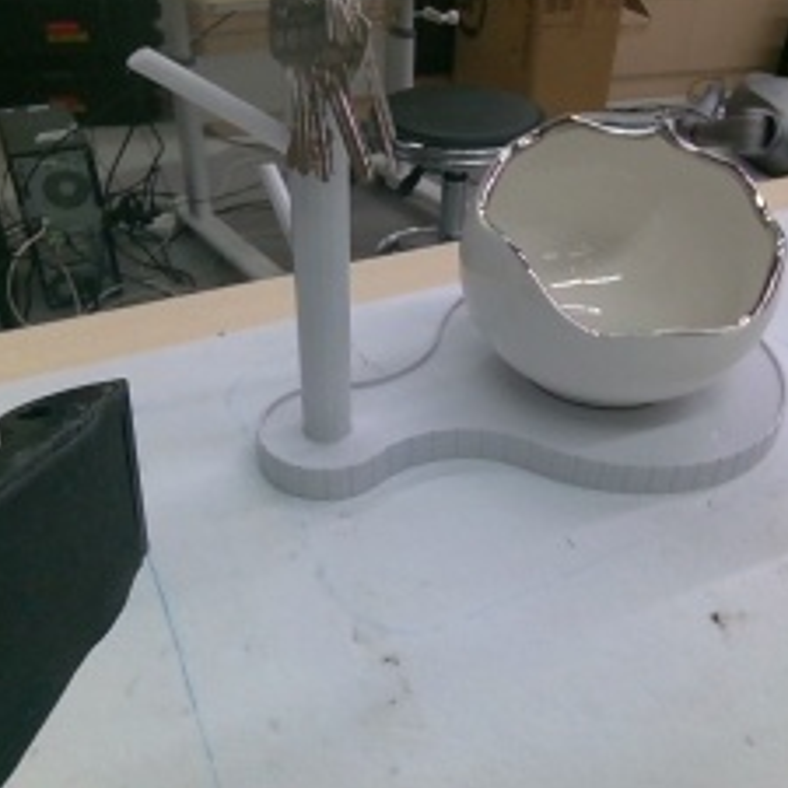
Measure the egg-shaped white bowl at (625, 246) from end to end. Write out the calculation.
True size ≈ 13.0 cm
Endpoints: (460, 260), (782, 260)
Size in pixels = 782 − 460 = 322 px
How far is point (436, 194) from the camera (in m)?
2.02
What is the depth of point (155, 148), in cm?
242.5
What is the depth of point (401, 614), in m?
0.26
